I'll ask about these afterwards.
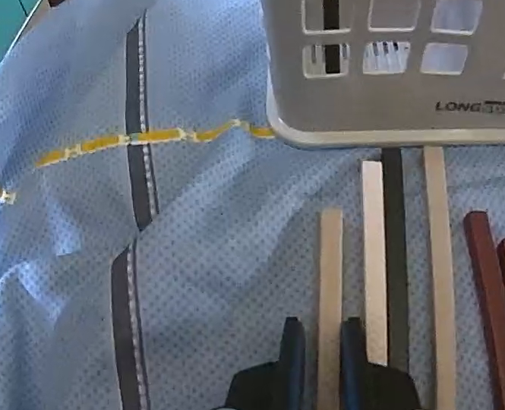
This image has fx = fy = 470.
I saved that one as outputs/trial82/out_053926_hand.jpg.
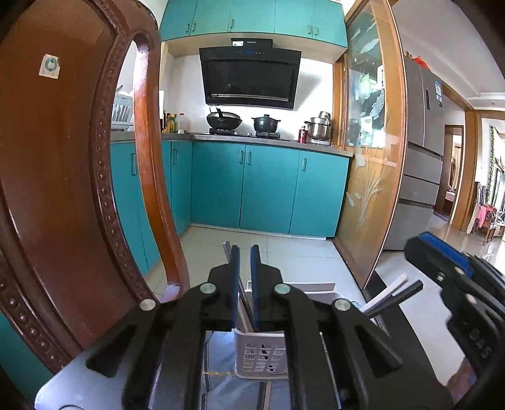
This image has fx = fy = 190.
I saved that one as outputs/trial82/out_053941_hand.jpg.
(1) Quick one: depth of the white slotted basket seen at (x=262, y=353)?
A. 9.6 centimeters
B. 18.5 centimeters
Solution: B. 18.5 centimeters
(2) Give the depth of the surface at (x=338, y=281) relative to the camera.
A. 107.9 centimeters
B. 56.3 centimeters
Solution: A. 107.9 centimeters
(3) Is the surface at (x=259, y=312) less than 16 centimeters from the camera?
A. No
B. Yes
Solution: B. Yes
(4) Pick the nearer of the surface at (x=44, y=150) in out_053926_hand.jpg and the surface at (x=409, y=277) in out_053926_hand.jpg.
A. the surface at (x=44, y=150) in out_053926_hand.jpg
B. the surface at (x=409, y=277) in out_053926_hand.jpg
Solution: B. the surface at (x=409, y=277) in out_053926_hand.jpg
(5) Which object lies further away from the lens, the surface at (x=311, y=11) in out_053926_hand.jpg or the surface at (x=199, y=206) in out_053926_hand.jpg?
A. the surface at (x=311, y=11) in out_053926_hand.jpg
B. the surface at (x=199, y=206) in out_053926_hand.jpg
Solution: B. the surface at (x=199, y=206) in out_053926_hand.jpg
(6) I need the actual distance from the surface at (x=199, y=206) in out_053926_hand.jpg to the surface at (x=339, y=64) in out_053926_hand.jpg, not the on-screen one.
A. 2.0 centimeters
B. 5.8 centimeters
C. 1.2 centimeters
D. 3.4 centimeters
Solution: B. 5.8 centimeters
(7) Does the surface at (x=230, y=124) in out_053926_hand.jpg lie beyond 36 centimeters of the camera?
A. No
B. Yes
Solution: A. No
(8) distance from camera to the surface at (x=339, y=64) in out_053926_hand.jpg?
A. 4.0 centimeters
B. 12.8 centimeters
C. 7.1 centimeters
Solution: B. 12.8 centimeters
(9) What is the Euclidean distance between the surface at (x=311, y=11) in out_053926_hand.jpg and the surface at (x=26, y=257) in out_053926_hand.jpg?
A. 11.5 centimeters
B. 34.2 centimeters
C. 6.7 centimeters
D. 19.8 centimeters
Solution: A. 11.5 centimeters
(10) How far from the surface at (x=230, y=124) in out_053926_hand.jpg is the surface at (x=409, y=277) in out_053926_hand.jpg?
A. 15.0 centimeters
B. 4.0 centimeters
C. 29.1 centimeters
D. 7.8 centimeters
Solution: D. 7.8 centimeters
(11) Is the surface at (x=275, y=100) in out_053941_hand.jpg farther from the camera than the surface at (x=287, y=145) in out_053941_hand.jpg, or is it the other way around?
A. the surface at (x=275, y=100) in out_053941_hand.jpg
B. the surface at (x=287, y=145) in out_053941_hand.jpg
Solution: A. the surface at (x=275, y=100) in out_053941_hand.jpg
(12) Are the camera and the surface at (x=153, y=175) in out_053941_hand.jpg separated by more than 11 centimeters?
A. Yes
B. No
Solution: A. Yes
